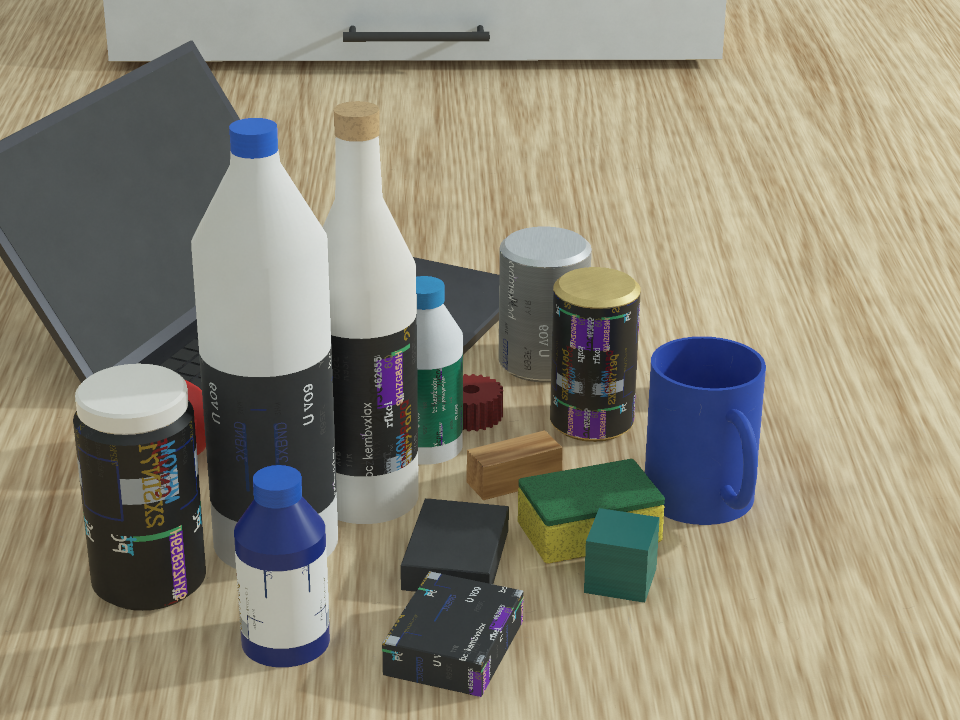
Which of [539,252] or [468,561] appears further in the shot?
[539,252]

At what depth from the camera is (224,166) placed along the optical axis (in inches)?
66.56

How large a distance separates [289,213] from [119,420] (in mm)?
169

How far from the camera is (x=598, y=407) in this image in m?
1.424

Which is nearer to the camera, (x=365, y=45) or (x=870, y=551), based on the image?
(x=870, y=551)

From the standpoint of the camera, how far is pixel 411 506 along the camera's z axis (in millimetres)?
1356

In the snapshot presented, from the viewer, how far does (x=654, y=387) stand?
1319mm

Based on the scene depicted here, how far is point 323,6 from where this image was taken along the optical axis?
84.67 inches

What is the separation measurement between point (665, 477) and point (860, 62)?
1.049 metres

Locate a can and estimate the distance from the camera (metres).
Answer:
(594, 353), 1.402 metres

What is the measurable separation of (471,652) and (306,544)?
0.123 meters

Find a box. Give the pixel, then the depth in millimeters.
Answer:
[453, 633], 1180 millimeters

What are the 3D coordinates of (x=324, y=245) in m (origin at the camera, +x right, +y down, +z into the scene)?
(-0.100, -0.074, 1.204)

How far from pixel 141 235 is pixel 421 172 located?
1.376ft

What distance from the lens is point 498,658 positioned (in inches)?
46.84

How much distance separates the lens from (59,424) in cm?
146.2

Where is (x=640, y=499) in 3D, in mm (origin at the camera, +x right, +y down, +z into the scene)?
(112, 97, 1300)

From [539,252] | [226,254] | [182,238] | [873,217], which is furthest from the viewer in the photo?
[873,217]

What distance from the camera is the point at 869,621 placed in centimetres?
123.9
